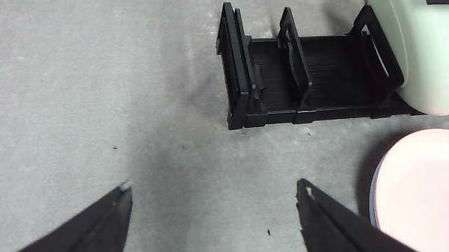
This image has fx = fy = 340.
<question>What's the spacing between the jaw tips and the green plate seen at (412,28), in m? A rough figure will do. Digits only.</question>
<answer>0.26</answer>
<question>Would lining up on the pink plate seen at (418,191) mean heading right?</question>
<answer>yes</answer>
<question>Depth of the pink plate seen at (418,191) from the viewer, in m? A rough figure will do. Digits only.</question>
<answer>0.37</answer>
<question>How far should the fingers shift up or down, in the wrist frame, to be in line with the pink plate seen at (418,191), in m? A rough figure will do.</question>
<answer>0.14 down</answer>
